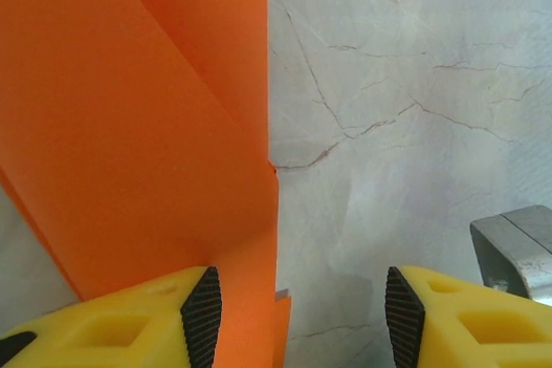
Would a move to the left bring the gripper in line with the orange paper at [119, 1]?

yes

What depth would a depth sensor at the camera report for the orange paper at [119, 1]? Roughly is fine.

About 7 centimetres.

I'd like to know the vertical offset, gripper frame, from my fingers' line to the orange paper at [119, 1]. Roughly is fine.

You need 6 centimetres up.

